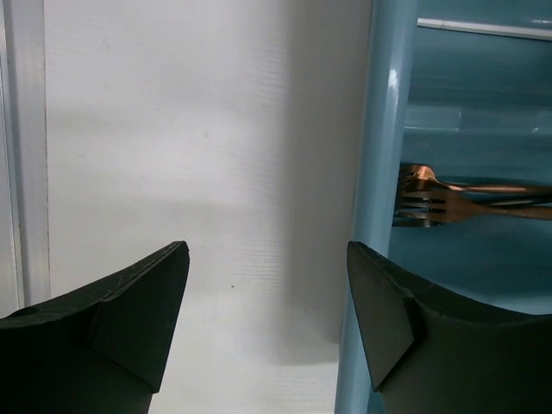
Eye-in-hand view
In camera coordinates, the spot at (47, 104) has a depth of 21.5 centimetres.
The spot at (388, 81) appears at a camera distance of 15.1 centimetres.
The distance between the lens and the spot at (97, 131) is 22.4 centimetres.
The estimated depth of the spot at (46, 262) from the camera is 25.0 centimetres.
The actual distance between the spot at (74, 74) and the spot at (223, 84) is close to 9.4 centimetres.
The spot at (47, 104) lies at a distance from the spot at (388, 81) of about 20.9 centimetres.
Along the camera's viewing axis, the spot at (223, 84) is 22.8 centimetres out.
